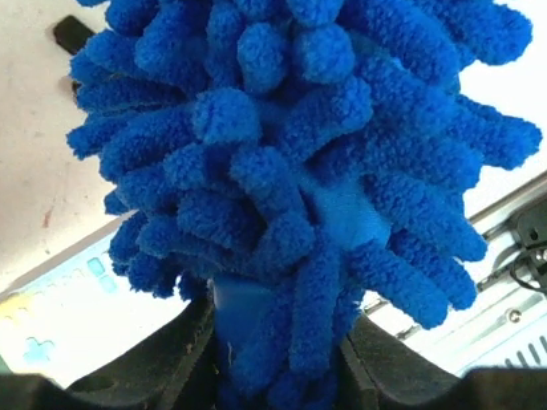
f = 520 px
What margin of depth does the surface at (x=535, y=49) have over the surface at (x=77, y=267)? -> 6.6 cm
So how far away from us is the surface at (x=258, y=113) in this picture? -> 8.6 cm
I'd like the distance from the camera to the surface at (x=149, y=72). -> 9.1 cm
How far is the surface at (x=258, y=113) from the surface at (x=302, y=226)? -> 2.0 cm
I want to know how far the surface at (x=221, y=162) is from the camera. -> 8.8 cm
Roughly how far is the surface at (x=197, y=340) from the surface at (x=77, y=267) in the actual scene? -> 25.6 cm
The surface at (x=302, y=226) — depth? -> 8.8 cm
